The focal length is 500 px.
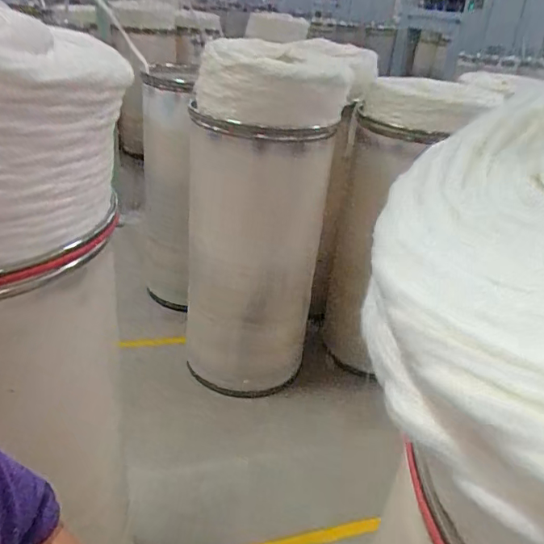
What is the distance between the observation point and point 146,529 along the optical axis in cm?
143.9

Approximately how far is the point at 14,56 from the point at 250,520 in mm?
1503

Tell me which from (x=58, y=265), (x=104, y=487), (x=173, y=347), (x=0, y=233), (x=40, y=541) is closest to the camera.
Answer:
(x=40, y=541)

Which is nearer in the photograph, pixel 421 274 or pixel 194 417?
pixel 421 274

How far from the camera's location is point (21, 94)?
0.552 meters

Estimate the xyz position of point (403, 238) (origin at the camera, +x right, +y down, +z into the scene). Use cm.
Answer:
(8.4, -2.2, 31.9)

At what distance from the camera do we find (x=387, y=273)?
0.302 m

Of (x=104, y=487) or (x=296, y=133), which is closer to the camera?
(x=104, y=487)

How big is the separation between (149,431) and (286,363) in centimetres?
53.7

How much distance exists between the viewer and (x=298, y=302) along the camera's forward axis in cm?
177.0

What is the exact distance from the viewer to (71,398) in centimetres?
100.5

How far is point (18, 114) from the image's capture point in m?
0.560

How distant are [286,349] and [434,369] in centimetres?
162.1

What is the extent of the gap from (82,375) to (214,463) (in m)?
0.912

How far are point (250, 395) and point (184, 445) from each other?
32.5cm

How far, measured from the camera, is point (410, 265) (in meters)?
0.298

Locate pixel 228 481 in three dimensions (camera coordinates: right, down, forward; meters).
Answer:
(-0.149, 0.722, 1.708)

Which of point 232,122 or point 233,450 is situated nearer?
point 232,122

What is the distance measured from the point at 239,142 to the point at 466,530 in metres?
1.333

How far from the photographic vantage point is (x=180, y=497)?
1.570 m

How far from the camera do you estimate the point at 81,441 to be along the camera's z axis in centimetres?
104.0

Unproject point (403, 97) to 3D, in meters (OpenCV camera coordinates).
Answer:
(0.449, -0.598, 1.695)

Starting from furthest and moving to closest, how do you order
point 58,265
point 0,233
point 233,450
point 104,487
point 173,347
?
point 173,347
point 233,450
point 104,487
point 58,265
point 0,233
